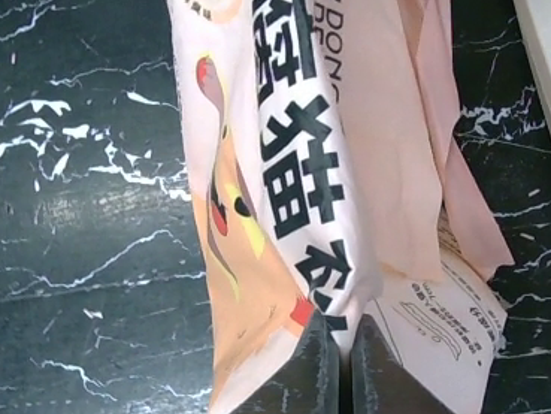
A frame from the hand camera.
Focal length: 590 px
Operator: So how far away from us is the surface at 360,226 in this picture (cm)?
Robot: 12.8
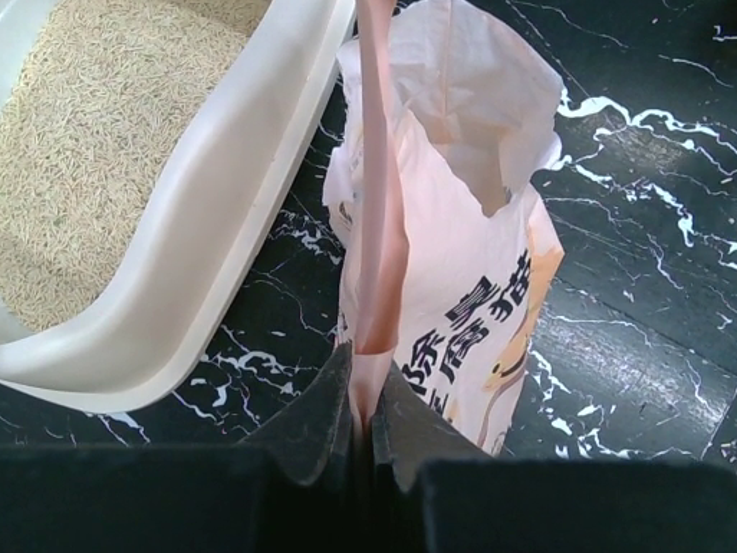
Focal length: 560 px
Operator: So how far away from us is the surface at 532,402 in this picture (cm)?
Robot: 38.0
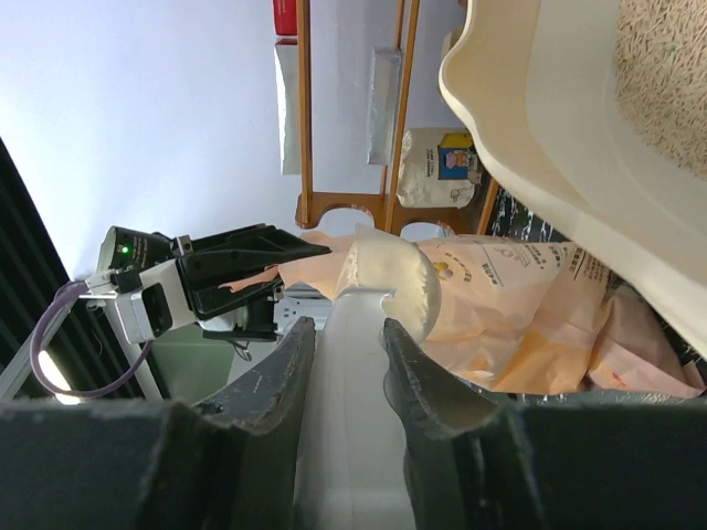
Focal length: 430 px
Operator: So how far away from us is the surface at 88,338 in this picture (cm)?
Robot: 313.4
